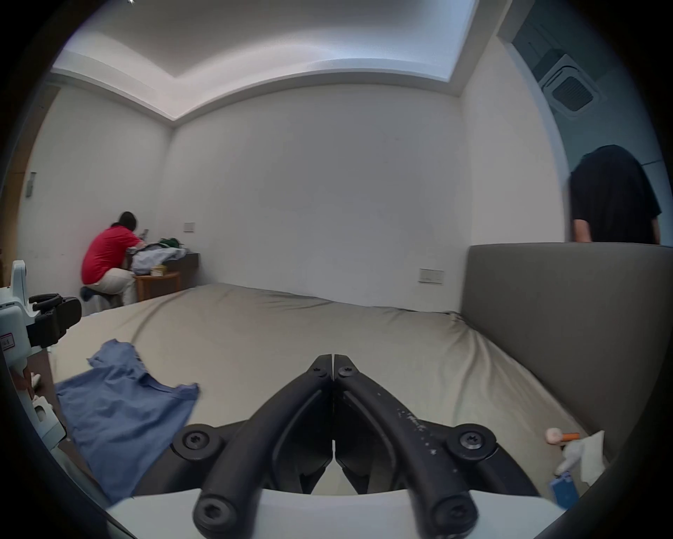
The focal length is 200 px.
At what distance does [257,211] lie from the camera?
1478mm

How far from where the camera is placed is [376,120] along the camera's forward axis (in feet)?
4.131

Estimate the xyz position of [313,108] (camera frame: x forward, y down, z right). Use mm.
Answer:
(1324, -1365, -194)

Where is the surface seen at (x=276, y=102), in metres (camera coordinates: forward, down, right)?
(1.365, -1.557, -0.557)

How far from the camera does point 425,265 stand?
1305mm

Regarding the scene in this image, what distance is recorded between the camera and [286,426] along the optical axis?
5.2cm

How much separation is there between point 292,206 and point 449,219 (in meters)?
1.156

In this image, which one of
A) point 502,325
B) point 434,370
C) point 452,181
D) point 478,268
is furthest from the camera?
point 452,181

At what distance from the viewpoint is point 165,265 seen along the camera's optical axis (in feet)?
3.806

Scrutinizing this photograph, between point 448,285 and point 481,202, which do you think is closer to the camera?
point 481,202

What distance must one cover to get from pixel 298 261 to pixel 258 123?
4.431 feet

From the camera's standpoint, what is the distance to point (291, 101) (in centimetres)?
134.4

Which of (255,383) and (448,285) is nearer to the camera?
(255,383)

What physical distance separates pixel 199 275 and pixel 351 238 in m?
1.481

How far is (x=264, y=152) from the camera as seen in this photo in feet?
4.681

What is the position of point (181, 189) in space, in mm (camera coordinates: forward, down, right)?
(1614, -876, -1685)

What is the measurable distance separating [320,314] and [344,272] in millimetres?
396

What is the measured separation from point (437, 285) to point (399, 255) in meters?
0.353

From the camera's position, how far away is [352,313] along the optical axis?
1.206 m

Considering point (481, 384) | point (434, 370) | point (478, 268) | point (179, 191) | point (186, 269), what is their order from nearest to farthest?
point (481, 384)
point (434, 370)
point (478, 268)
point (186, 269)
point (179, 191)

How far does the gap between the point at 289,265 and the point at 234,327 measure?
74.0 centimetres

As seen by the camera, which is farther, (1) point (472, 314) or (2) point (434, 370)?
(1) point (472, 314)

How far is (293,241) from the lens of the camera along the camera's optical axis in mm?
1448
